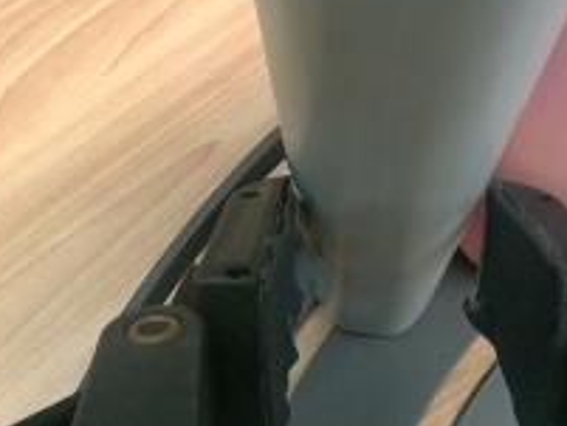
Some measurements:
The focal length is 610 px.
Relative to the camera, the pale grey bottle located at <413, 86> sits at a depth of 5.9 centimetres.
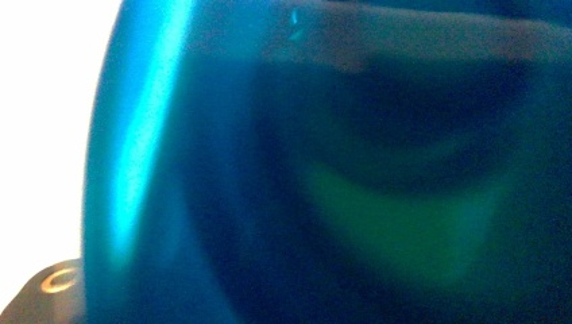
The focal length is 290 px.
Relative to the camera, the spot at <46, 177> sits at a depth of 21.8 centimetres.
